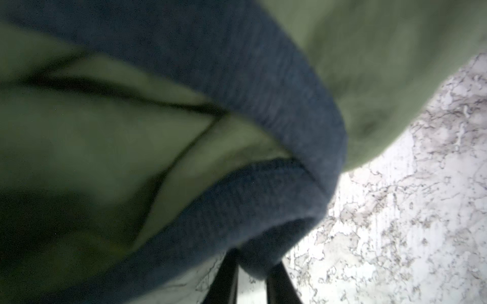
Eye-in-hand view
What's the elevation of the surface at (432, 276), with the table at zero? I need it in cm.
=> It's 0.0 cm up.
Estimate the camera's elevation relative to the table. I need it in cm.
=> The camera is at 10.4 cm.
